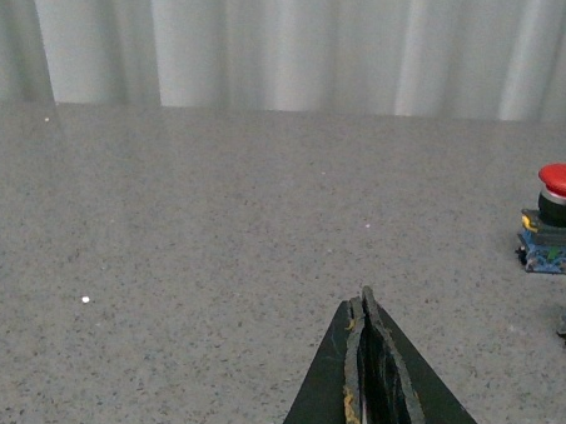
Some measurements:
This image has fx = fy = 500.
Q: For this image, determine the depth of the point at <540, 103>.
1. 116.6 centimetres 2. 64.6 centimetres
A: 2
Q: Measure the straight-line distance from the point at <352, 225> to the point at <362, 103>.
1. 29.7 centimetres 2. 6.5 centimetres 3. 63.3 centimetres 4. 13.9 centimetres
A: 1
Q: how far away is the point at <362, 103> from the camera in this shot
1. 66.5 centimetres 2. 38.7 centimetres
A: 1
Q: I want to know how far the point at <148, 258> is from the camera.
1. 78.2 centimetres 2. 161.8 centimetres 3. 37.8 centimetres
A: 3
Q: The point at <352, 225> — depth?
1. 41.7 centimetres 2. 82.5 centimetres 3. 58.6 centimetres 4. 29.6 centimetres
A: 1
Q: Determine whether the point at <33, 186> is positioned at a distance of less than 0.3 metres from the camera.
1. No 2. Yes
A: 1
